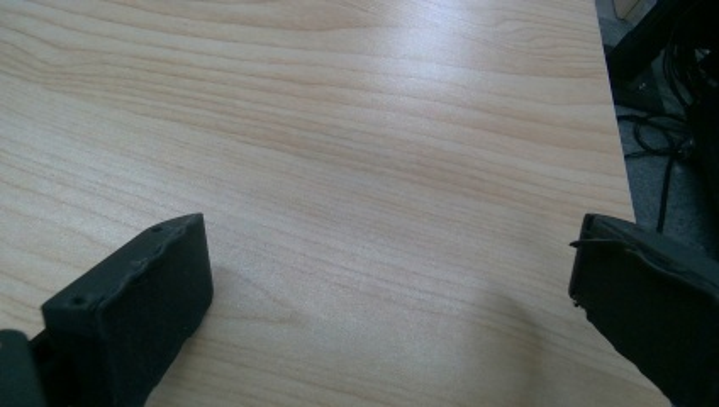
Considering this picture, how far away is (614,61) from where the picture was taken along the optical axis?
1.281 metres

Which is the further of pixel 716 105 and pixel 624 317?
pixel 716 105

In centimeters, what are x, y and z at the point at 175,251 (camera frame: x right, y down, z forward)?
(-3.5, 0.9, 7.1)

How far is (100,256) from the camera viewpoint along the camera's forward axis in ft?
0.326

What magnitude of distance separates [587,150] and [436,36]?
8.0 cm

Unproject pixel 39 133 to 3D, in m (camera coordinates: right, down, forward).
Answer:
(-0.101, -0.022, 0.115)

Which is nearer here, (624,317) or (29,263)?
(624,317)

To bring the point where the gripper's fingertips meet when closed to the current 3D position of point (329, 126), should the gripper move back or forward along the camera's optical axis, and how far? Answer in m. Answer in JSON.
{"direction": "forward", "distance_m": 0.020}

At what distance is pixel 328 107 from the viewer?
137mm

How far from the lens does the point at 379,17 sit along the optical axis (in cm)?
16.7

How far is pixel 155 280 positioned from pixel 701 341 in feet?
0.301

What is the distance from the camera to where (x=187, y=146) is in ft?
0.395

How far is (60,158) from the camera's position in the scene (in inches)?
4.41

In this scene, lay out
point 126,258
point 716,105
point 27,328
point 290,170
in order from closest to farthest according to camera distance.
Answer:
point 126,258 < point 27,328 < point 290,170 < point 716,105

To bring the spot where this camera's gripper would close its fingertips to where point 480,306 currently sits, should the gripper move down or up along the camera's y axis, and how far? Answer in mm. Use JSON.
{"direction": "down", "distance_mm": 23}

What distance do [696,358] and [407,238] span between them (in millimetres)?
69

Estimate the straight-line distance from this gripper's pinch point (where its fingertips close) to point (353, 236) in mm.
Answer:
11

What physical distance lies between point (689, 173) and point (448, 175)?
1.393m

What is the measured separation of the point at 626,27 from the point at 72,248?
189.9cm

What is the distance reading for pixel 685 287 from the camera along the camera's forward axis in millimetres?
60

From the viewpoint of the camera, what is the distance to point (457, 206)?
12.3cm

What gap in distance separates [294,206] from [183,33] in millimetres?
90

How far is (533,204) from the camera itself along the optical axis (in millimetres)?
128

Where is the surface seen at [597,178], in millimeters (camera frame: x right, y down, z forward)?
(90, -9, 137)

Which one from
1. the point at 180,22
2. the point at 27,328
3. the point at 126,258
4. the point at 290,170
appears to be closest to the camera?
the point at 126,258

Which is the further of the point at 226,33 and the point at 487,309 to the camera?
the point at 226,33

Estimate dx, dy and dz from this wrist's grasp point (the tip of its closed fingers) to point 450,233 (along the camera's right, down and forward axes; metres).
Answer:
(0.020, 0.003, 0.005)
